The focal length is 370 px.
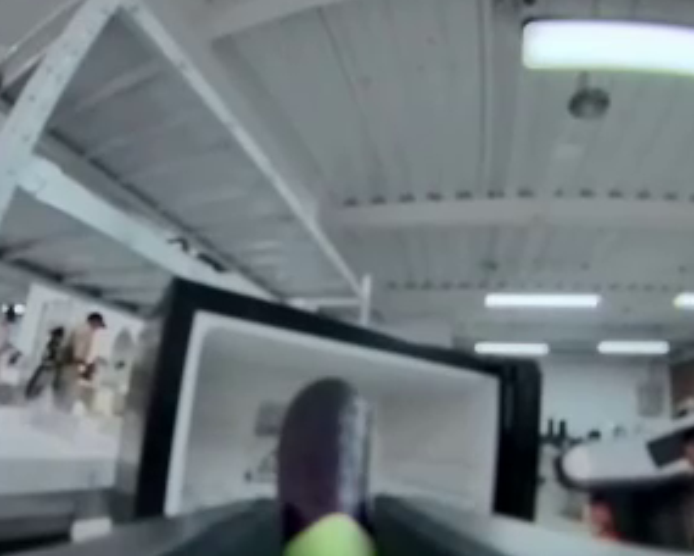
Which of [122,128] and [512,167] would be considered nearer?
[122,128]

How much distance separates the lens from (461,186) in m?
2.775

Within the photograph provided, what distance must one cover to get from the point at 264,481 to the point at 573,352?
608.5cm

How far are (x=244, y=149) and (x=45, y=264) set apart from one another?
2.093ft

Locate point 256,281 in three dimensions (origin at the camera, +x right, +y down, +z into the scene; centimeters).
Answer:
(-52.5, 1.7, 209.8)

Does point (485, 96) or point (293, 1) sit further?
point (485, 96)

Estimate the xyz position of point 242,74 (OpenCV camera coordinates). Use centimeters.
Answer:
(-54.2, -109.9, 180.8)

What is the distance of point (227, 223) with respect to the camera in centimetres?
143.7

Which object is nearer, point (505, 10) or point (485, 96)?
point (505, 10)

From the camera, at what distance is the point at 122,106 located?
829mm

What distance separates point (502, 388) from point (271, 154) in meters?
2.006

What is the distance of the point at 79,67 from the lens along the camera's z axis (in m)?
0.691

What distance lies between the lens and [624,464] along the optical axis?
17.4cm

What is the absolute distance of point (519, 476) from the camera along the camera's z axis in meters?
0.389

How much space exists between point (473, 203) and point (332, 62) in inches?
62.92

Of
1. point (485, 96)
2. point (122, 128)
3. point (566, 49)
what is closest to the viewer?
point (122, 128)

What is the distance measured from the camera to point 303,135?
94.11 inches

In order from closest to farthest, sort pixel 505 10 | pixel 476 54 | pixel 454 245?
pixel 505 10 < pixel 476 54 < pixel 454 245

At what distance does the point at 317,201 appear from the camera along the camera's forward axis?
9.149ft

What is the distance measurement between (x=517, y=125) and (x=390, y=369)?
2252 millimetres

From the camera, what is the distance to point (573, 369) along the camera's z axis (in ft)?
16.879

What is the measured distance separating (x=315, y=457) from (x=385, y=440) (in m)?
0.499

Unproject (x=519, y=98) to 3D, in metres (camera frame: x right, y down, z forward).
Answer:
(0.980, -1.026, 1.916)
